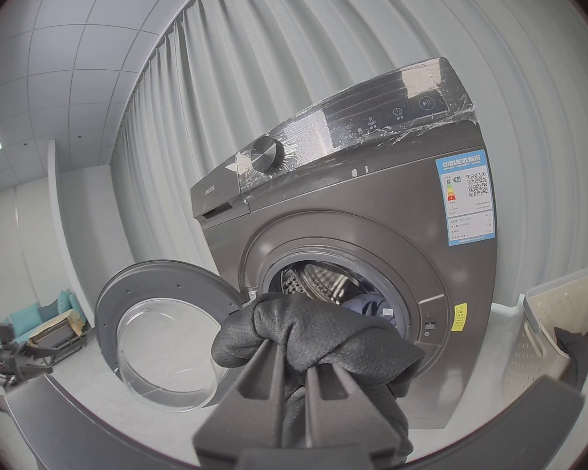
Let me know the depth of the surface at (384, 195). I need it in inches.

8.7

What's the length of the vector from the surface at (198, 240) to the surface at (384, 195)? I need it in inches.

58.6

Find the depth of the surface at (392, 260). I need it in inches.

9.8

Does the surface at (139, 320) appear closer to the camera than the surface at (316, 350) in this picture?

No

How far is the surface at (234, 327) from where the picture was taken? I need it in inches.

3.1

